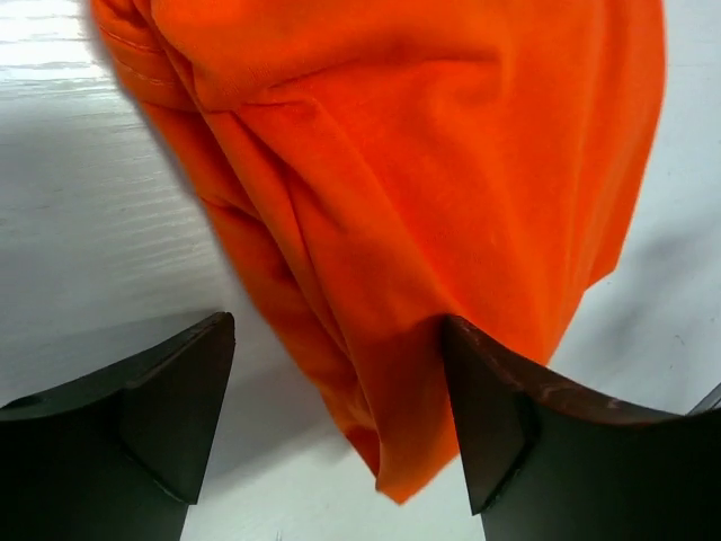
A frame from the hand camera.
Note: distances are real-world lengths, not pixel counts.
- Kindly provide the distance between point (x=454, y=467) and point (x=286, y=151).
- Approx. 224 millimetres.
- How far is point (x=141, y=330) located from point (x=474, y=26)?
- Approx. 133 millimetres.
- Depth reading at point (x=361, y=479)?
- Approx. 216 millimetres.
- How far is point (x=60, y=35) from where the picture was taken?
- Approx. 105 millimetres.
